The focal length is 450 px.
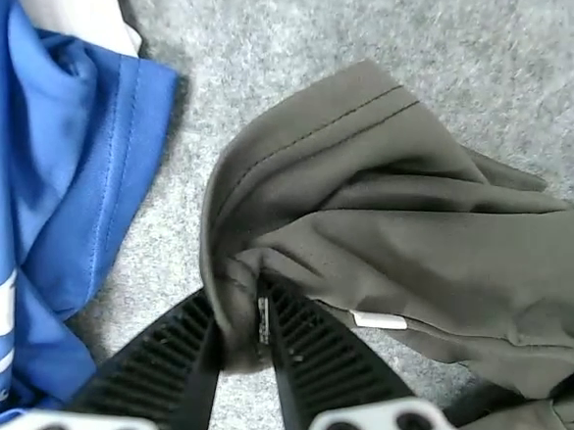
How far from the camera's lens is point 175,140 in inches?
6.63

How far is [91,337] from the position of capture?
0.707 ft

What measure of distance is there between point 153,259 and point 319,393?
12.8cm

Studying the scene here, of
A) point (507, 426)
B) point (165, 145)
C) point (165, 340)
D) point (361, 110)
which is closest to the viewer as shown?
point (165, 340)

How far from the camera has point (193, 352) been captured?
0.10 m

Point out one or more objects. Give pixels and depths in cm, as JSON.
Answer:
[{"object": "blue shirt", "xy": [54, 159], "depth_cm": 13.2}]

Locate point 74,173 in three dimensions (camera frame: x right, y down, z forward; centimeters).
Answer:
(-7.0, -1.4, 14.5)

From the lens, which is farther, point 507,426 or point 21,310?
point 507,426

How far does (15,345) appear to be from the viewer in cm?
17.0

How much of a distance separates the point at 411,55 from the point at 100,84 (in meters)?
0.10

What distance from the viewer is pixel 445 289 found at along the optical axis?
17.3cm

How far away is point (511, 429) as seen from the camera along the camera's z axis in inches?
8.31

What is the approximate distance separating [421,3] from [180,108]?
9.1 cm

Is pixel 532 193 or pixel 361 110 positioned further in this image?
pixel 532 193

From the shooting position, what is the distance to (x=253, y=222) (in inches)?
5.89

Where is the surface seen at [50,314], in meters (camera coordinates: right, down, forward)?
(-0.093, 0.039, 0.172)

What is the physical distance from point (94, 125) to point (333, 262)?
0.298 ft

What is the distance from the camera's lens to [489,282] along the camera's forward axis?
0.571ft
